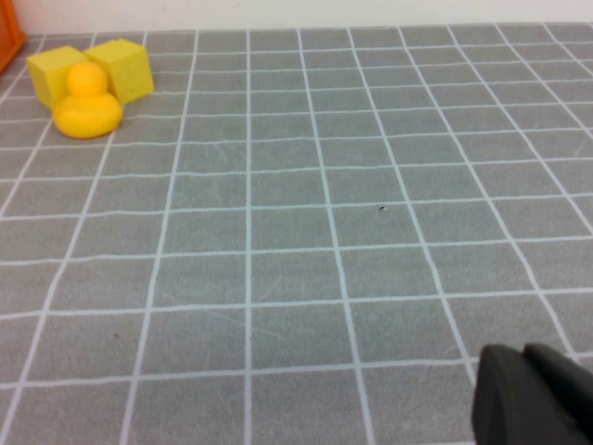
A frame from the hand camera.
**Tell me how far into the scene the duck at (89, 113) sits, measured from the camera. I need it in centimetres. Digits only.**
40.4

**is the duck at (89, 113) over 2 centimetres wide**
Yep.

